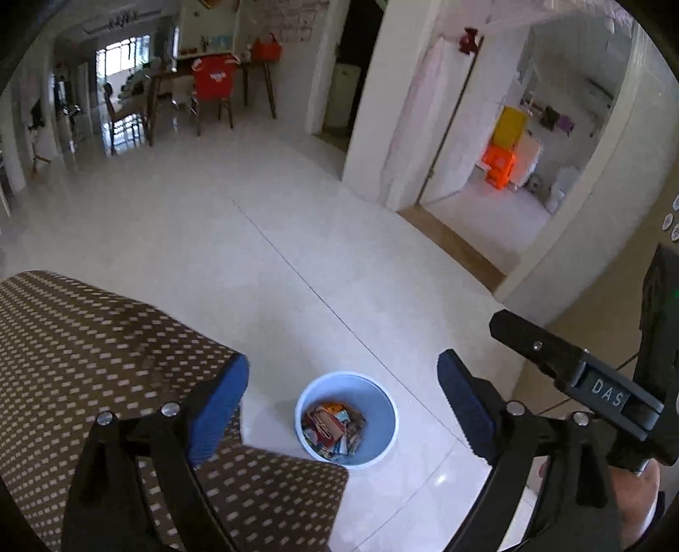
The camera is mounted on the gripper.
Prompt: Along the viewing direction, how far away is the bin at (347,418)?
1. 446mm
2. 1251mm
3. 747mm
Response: 3.

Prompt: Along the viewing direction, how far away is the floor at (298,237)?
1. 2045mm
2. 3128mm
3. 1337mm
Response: 3.

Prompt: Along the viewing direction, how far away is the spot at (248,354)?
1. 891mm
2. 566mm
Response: 1.

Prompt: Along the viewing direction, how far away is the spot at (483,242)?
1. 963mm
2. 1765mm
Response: 2.

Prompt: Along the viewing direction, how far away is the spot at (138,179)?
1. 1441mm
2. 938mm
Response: 1.

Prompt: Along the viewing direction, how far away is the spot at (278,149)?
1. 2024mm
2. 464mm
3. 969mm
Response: 1.

